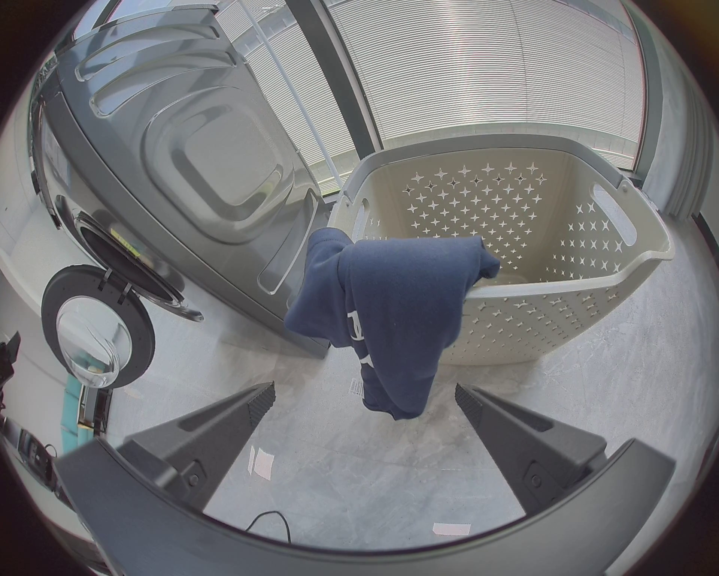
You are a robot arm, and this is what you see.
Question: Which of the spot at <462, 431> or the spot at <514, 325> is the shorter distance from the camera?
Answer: The spot at <514, 325> is closer to the camera.

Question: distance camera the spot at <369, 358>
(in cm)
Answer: Its depth is about 18.1 cm.

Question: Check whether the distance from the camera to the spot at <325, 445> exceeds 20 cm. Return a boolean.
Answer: true

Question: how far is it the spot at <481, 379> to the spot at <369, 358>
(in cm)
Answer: It's about 31.5 cm.

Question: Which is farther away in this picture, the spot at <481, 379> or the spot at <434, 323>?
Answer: The spot at <481, 379> sits farther back.

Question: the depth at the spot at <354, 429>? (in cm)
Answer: It's roughly 37.3 cm from the lens.

